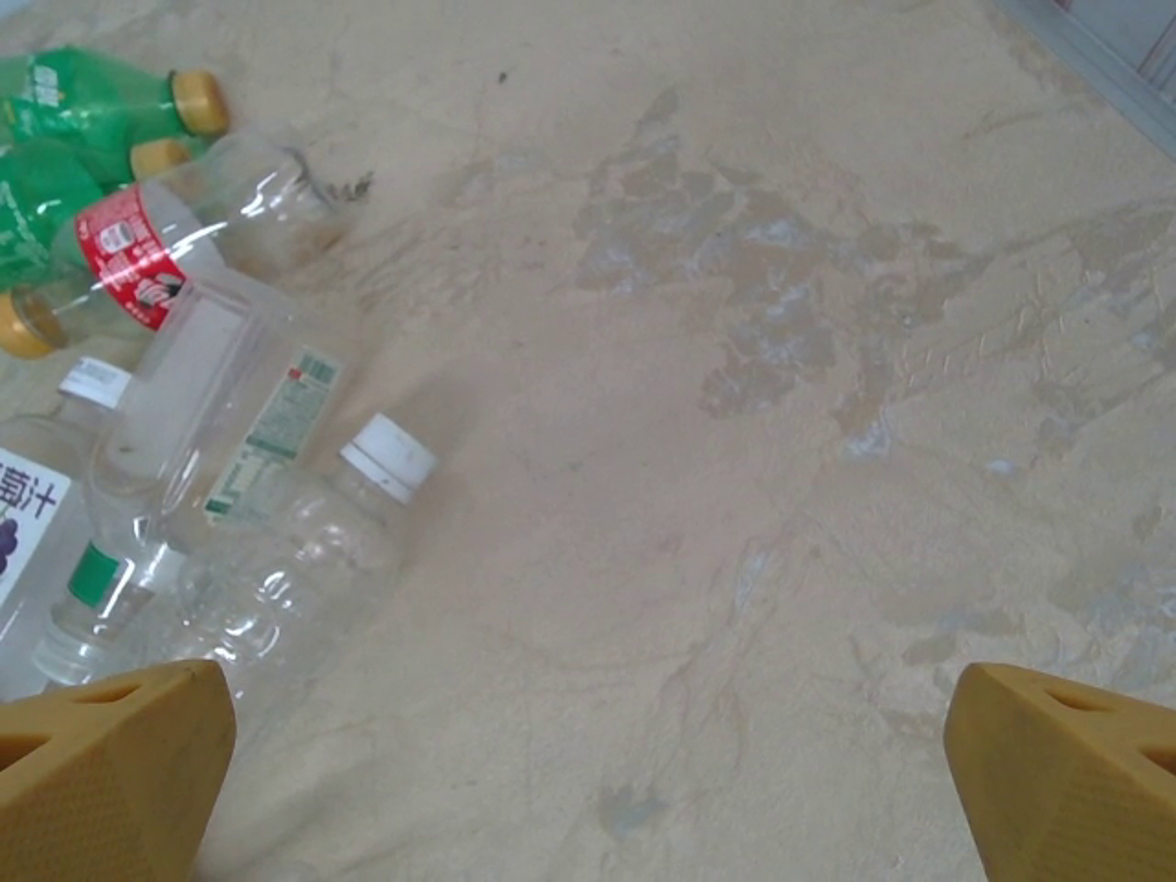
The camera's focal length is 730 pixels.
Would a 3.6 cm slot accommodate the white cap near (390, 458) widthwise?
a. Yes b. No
a.
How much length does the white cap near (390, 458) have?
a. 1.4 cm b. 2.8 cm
b.
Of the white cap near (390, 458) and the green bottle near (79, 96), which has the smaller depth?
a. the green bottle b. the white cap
b.
